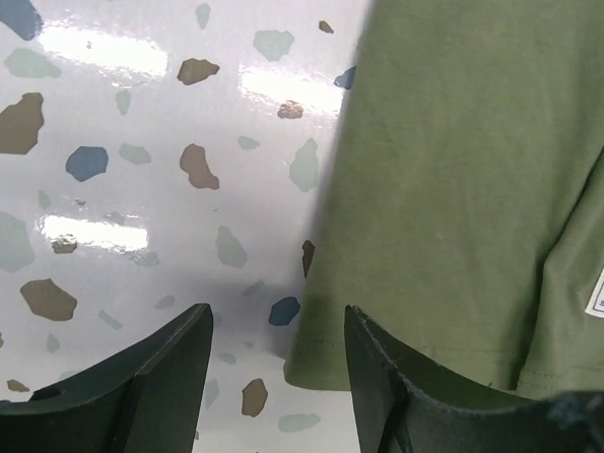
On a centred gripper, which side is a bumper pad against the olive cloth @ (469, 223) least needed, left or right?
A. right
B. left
B. left
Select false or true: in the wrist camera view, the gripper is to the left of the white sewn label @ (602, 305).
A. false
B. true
B. true
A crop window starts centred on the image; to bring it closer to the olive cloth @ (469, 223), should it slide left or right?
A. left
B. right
B. right
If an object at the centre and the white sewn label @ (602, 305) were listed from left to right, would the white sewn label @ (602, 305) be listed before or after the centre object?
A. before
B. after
B. after
